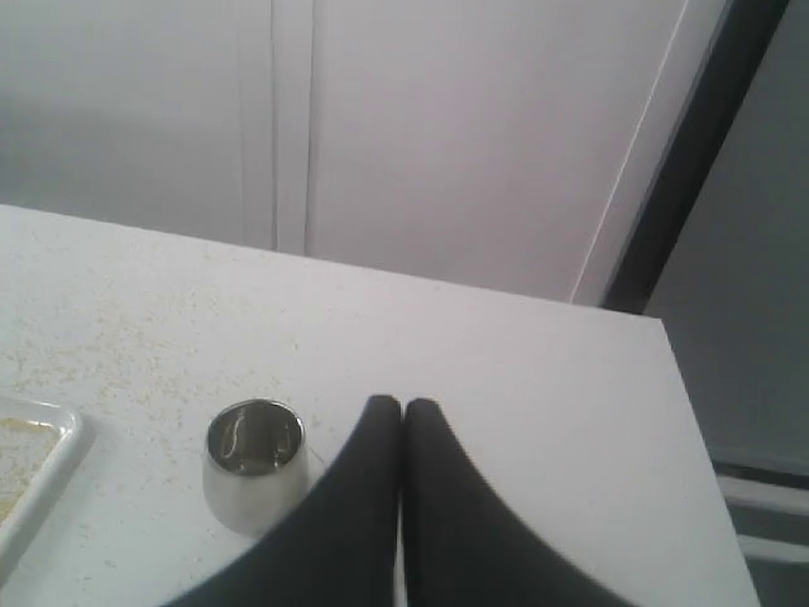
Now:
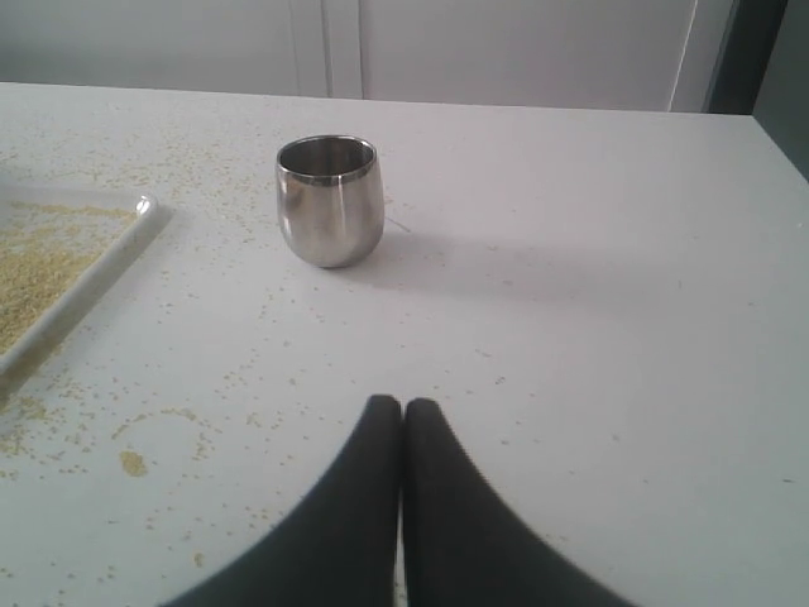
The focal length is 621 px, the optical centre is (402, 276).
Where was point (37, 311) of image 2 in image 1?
out of view
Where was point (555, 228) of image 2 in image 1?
hidden
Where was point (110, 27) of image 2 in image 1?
[48, 98]
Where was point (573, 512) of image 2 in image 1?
out of view
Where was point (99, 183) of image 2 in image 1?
[23, 375]
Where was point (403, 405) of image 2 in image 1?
on the gripper
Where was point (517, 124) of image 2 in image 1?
[448, 311]
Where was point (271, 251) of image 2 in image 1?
[193, 496]
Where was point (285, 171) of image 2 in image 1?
[213, 461]
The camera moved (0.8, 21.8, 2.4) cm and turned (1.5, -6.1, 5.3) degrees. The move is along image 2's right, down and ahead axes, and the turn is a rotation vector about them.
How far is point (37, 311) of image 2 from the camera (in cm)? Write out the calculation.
Same point in image 1: out of view, so can't triangulate
Depth by eye ≈ 40.5 cm
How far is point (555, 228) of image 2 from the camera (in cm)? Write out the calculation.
Same point in image 1: hidden, so can't triangulate
Depth by eye ≈ 50.7 cm
